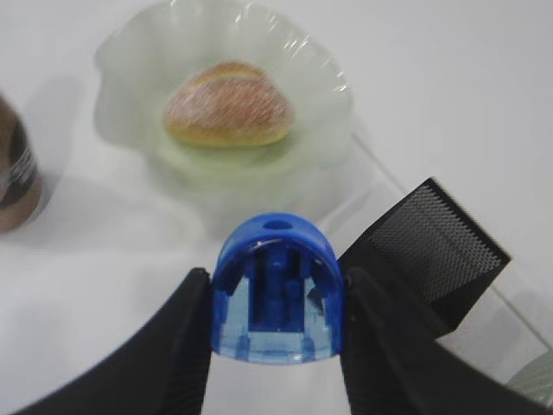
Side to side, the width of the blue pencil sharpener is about 33 millimeters.
